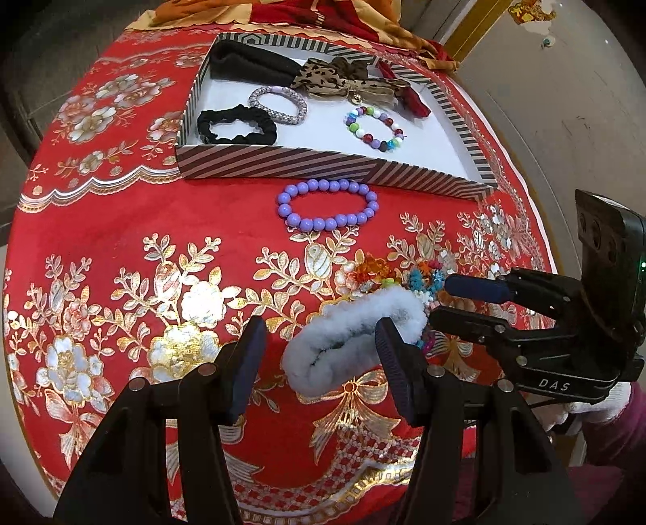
Compute the depth of pixel (273, 167) in camera coordinates. Report lengths in millimeters. -> 169
I need to know: is pixel (244, 250) nearer the camera than pixel (522, 199) is? Write 1 for yes and 0 for no. -> 1
what is distance of pixel (457, 120) to the camera
Report lengths in millimeters. -> 276
Pixel (273, 167) is how far from pixel (392, 273)? Report lengths in millimeters. -> 121
Based on this photo, what's the distance between pixel (404, 64) and pixel (244, 250)? Report lengths in millimeters. -> 509
Depth of pixel (404, 64) from the viewer? Report lengths in millimeters. -> 371
Measure the straight-line distance from pixel (301, 124) to pixel (522, 199). Report lengths in millimeters. -> 406
What's the camera depth reading for pixel (392, 273)? Report lengths in millimeters. -> 189
